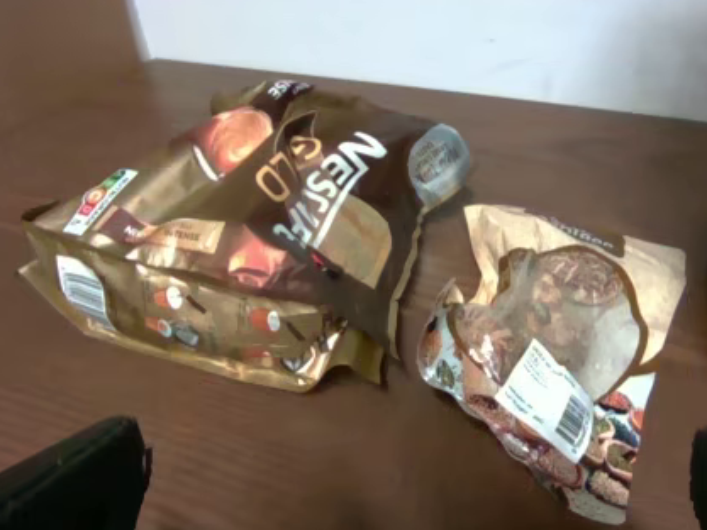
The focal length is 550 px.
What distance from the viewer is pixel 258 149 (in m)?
0.33

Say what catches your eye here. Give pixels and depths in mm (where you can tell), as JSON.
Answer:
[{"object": "brown bag", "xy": [239, 241], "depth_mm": 283}, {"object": "smaller clear packet", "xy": [553, 349]}]

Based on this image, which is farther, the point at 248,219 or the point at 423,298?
the point at 423,298

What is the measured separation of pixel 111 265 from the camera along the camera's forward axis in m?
0.30

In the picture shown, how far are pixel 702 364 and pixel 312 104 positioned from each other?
0.29 m

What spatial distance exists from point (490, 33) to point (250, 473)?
0.48 metres

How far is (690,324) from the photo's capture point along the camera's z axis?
31.3 centimetres

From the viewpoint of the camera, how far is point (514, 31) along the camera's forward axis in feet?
1.76

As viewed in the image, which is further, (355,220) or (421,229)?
(421,229)

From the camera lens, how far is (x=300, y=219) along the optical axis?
12.61 inches

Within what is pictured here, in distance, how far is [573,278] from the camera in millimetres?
311

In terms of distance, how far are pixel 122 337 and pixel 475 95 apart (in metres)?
0.43

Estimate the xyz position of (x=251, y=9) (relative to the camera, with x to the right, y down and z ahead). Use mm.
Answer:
(-114, -291, 637)

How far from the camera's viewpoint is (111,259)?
0.978 ft

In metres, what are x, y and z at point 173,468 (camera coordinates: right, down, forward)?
(-0.085, 0.097, 0.276)

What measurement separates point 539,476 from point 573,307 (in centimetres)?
9.9

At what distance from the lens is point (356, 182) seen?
1.164ft
